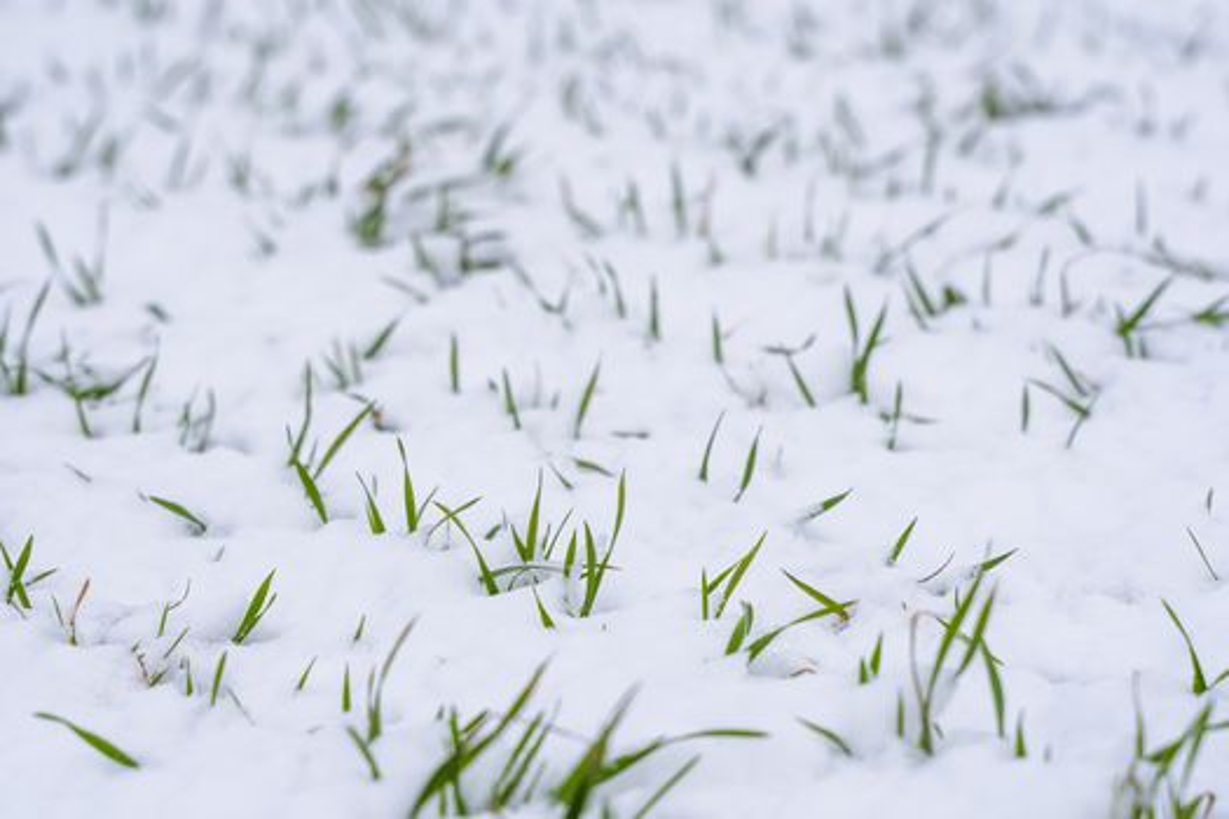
* **the grass sprout at pixel (94, 740) - width:** 0.5cm.
* **max dimension of the grass sprout at pixel (94, 740):** 4.8cm.
* **the clump of grass at pixel (953, 663) physical width:** 4.4cm.
